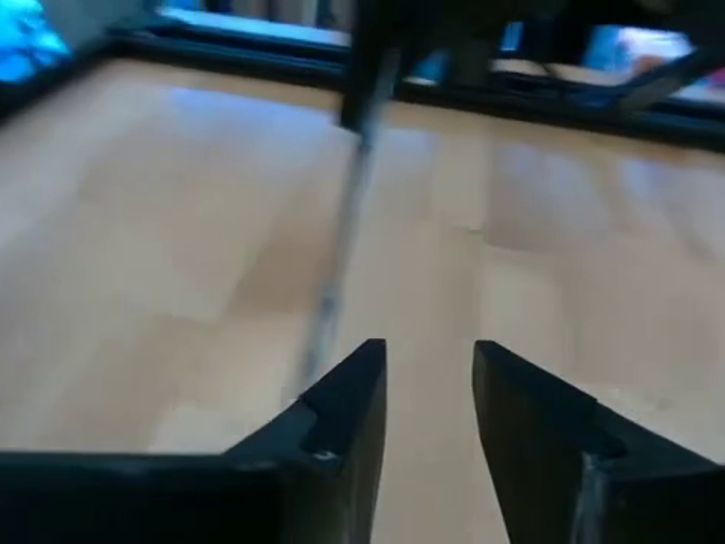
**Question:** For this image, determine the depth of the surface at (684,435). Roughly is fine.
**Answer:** 23 centimetres.

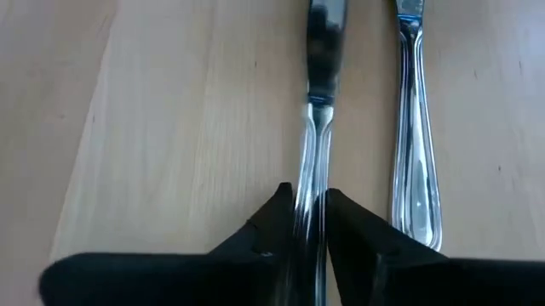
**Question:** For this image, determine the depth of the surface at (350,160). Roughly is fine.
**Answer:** 11 centimetres.

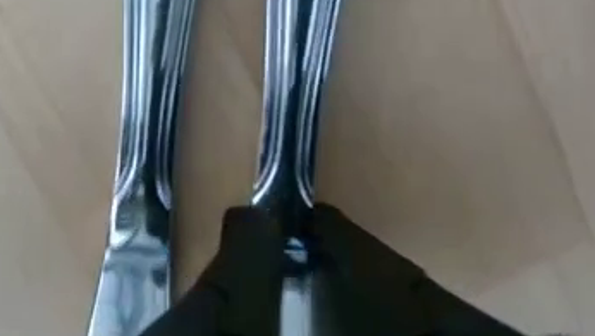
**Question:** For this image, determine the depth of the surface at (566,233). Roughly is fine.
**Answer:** 11 centimetres.

